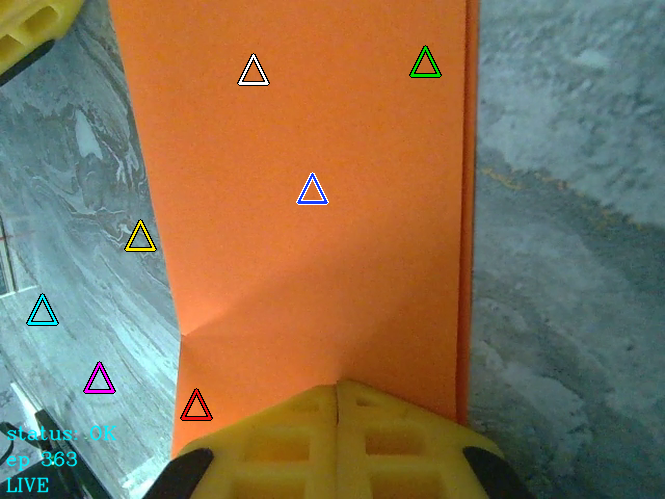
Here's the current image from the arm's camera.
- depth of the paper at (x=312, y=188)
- 79 mm
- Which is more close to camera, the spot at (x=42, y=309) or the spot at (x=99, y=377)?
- the spot at (x=99, y=377)
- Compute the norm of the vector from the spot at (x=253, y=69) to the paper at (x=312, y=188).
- 26 mm
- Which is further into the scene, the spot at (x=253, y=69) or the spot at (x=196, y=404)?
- the spot at (x=196, y=404)
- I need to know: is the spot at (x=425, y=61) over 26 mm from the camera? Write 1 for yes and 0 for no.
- 1
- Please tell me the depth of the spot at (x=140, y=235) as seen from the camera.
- 143 mm
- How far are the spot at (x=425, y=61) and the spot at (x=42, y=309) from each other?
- 349 mm
